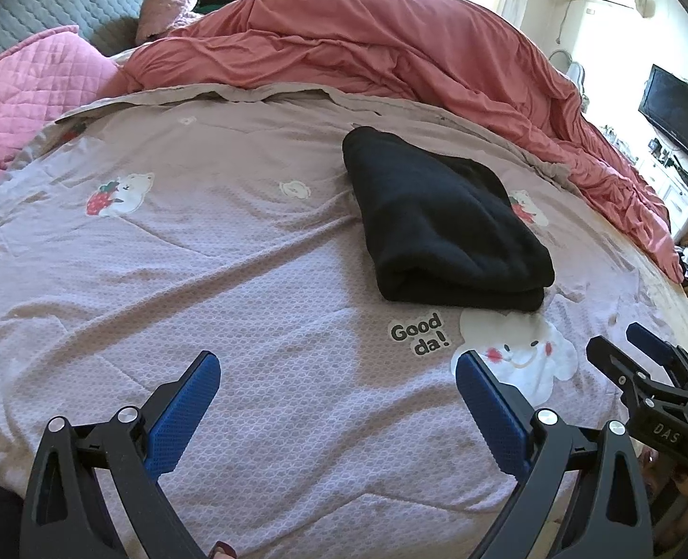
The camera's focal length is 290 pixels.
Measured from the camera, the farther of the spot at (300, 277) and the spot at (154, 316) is the spot at (300, 277).
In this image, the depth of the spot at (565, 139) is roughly 665 mm.
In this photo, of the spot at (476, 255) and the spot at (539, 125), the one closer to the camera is the spot at (476, 255).
